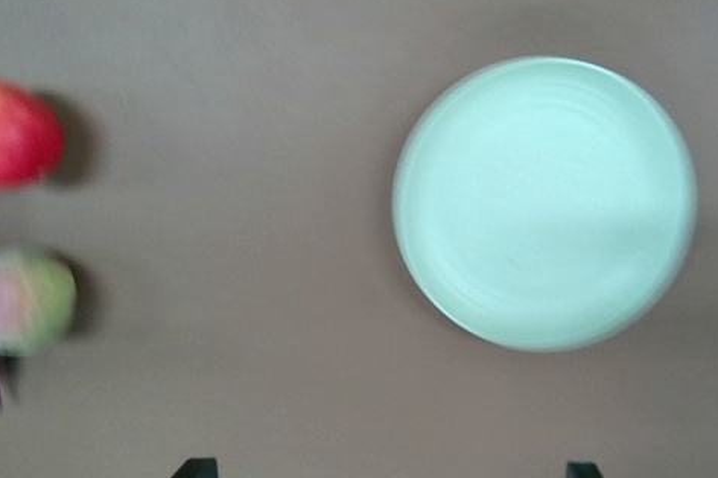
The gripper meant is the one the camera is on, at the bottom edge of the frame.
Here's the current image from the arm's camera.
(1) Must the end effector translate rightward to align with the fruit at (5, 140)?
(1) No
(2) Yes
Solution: (1) No
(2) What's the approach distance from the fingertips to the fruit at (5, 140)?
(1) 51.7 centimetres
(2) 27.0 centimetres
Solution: (2) 27.0 centimetres
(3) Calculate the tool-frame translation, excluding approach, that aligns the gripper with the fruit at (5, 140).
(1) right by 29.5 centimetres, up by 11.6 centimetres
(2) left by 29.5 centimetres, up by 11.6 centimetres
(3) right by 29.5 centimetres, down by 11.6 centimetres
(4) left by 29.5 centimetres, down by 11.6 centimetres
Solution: (2) left by 29.5 centimetres, up by 11.6 centimetres
